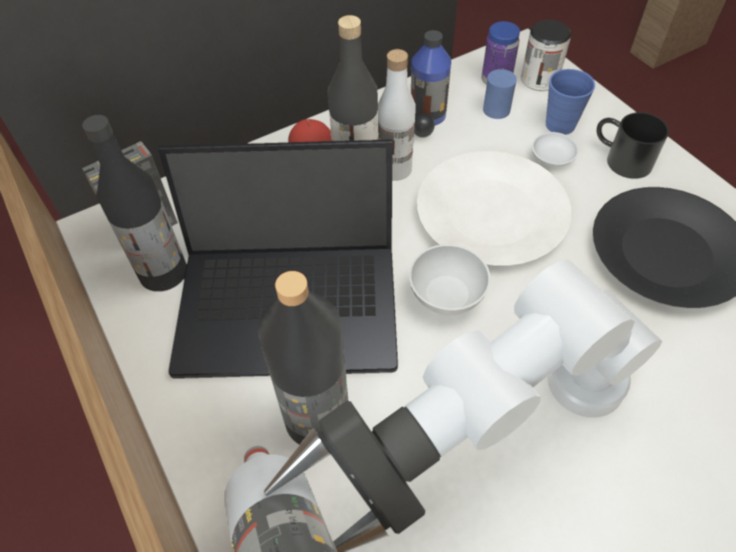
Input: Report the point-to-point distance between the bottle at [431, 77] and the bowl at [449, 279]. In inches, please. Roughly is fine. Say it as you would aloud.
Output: fourteen inches
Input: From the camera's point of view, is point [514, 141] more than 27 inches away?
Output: yes
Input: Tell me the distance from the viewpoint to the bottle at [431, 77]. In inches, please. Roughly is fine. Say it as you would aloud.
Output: forty-five inches
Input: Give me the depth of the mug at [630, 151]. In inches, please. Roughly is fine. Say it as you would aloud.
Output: forty-three inches
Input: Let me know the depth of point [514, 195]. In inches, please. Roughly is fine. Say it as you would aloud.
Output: forty-four inches
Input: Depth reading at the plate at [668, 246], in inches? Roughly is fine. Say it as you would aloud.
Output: forty-one inches
